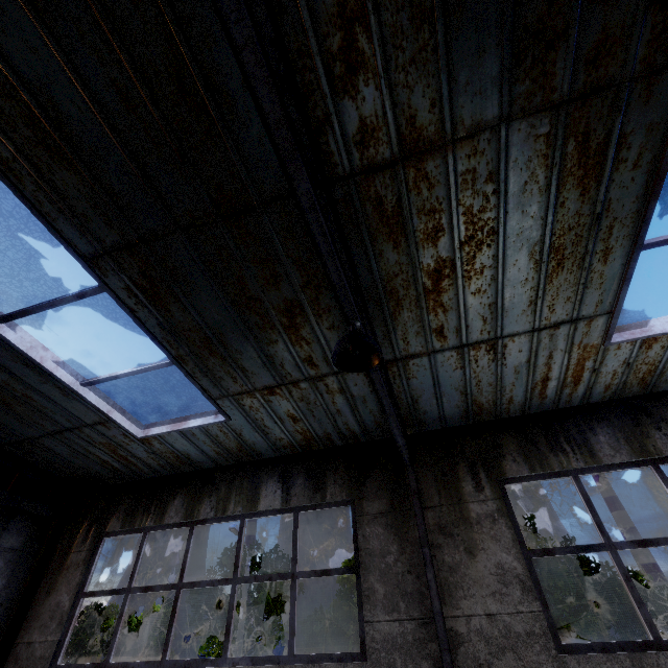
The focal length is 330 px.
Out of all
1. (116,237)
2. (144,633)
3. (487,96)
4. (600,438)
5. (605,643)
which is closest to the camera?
(487,96)

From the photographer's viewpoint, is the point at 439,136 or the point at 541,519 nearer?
the point at 439,136

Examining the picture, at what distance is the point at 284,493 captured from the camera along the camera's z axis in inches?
252

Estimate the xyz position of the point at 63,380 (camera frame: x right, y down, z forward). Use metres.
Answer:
(-4.23, 0.73, 5.21)

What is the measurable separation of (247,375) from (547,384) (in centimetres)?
483

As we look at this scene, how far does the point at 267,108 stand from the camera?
179cm

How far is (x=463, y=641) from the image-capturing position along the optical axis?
14.5 ft

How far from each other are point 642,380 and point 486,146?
4908 millimetres

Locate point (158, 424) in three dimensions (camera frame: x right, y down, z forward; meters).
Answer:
(-3.37, 1.73, 6.39)

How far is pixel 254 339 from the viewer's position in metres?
4.71

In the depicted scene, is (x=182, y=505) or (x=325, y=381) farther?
(x=182, y=505)

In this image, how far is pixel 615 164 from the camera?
126 inches

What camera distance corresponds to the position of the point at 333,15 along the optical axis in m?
2.49

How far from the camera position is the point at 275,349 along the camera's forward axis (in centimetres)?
484

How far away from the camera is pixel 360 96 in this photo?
9.29 ft

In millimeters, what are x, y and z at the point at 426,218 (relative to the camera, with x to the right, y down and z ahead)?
(982, -1226, 3551)

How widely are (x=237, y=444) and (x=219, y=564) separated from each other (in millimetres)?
25436

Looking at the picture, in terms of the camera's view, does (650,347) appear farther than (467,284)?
Yes

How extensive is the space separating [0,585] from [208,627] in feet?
62.1

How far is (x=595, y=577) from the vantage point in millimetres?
17938

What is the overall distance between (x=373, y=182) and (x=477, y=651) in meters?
5.88

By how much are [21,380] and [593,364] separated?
351 inches

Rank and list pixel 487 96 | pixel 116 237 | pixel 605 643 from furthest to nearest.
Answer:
pixel 605 643 > pixel 116 237 > pixel 487 96
